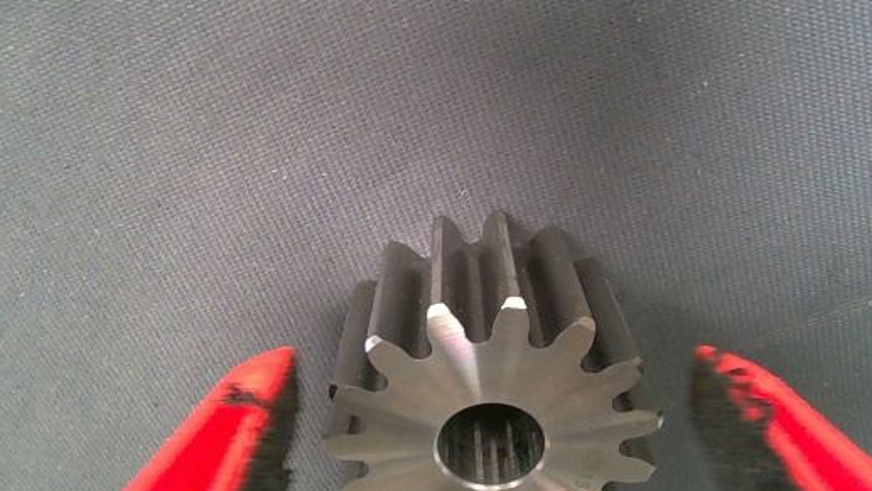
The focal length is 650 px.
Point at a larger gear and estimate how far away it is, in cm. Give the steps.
Location: (488, 431)
Edges: (338, 365), (640, 406)
Apparent span = sqrt((640 - 338)**2 + (406 - 365)**2) = 305 px
Real span ~ 4.1 cm
Depth = focal length * real span / apparent span = 650 * 4.1 / 305 = 8.7 cm
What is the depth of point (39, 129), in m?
0.104
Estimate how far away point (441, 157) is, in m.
0.106
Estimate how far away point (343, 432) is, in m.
0.088
